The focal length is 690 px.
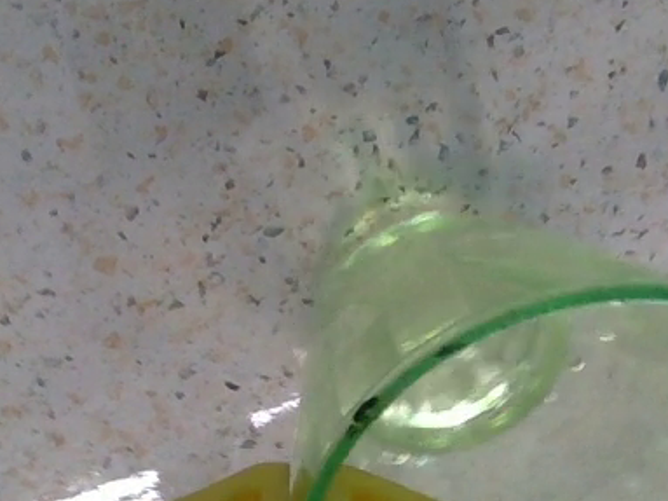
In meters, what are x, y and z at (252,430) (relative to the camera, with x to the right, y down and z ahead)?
(-0.019, 0.042, 0.159)

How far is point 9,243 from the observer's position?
0.448 feet

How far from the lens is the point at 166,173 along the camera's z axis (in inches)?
5.51

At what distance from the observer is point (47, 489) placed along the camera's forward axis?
152 mm

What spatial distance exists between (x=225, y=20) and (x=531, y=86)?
0.068 meters

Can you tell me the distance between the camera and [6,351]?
0.467 ft

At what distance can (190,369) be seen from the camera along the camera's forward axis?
0.152 meters

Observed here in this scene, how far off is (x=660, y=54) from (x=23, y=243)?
0.145 meters

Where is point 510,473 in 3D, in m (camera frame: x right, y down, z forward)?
(0.044, 0.056, 0.174)

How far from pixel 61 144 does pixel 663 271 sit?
144 millimetres

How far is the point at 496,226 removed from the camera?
0.159 meters

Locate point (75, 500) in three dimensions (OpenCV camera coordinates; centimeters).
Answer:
(-6.0, 5.8, 15.5)

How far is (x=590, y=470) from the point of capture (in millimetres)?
177

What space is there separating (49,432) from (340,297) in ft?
0.236

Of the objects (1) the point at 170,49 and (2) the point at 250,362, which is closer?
(1) the point at 170,49

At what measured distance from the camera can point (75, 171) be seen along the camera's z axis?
0.446 feet

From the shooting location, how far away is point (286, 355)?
6.16 inches

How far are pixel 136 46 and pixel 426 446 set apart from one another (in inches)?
4.39

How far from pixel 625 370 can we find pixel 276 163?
98 millimetres

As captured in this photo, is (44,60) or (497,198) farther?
(497,198)
